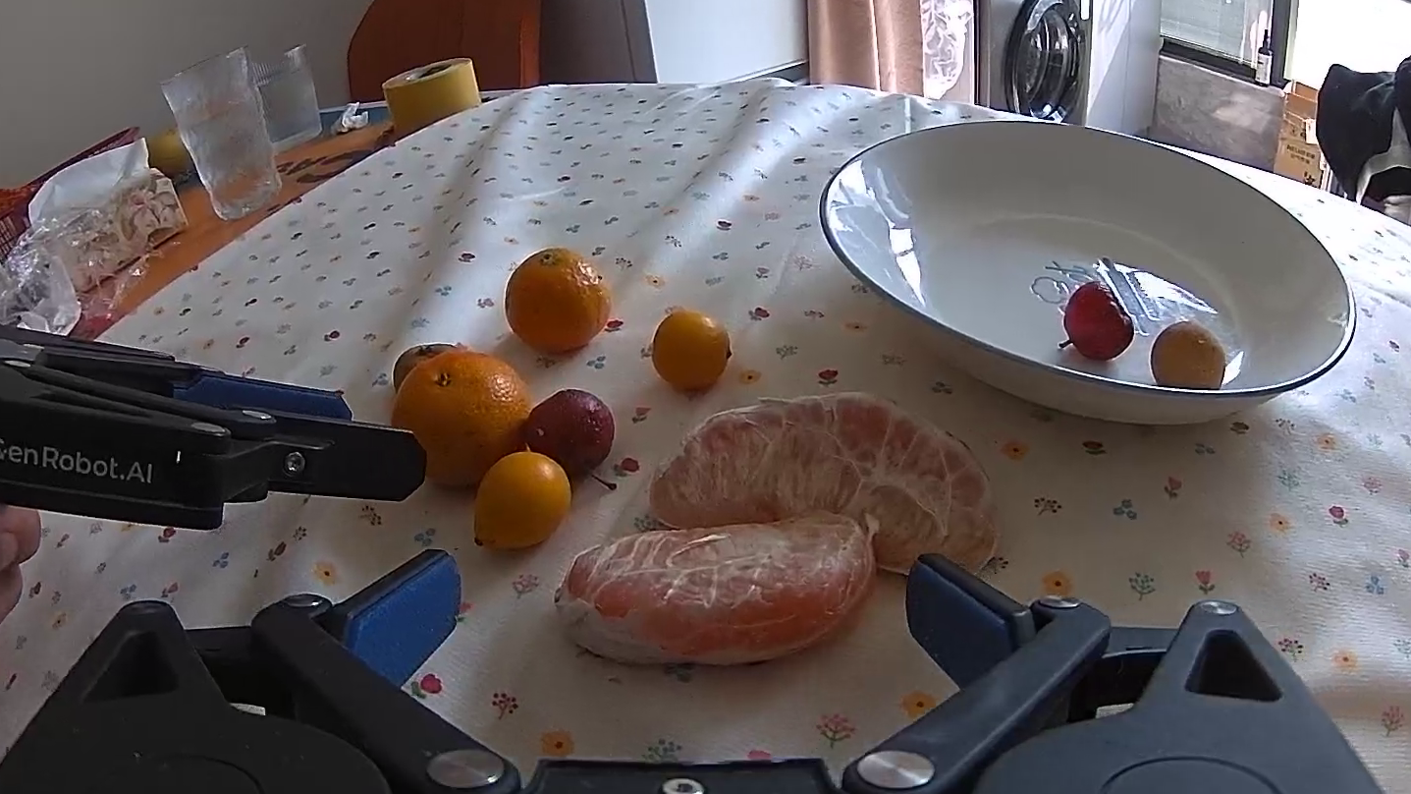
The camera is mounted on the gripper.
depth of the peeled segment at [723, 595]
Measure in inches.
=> The camera is 5.8 in from the peeled segment at [723, 595].
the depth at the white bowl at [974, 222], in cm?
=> It's roughly 29.2 cm from the lens.
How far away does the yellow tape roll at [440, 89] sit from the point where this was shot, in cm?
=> About 53.7 cm.
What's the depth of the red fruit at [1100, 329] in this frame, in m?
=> Estimated at 0.207 m.
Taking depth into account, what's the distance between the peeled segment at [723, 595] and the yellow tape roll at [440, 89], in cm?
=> Close to 52.0 cm.
